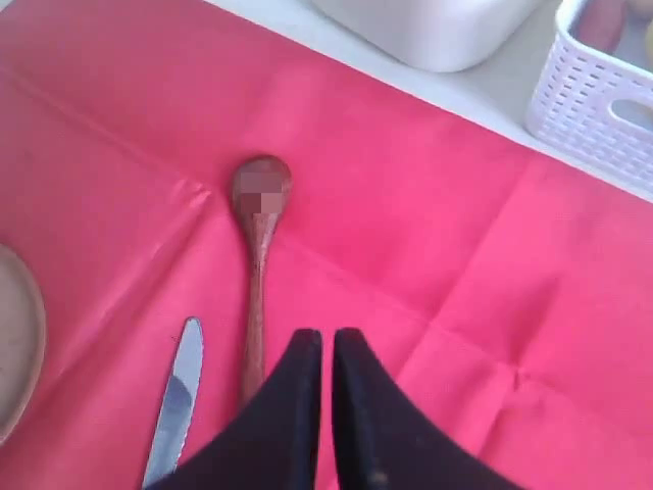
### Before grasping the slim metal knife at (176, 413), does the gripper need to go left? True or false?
True

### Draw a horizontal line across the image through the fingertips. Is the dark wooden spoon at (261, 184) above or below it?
Above

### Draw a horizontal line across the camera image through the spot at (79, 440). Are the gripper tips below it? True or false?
False

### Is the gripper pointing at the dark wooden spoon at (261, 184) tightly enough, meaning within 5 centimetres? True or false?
True

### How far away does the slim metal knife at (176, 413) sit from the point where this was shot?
About 26.8 centimetres

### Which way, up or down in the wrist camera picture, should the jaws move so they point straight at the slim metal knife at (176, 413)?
Down

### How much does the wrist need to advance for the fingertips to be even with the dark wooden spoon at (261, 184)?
About 19.8 centimetres

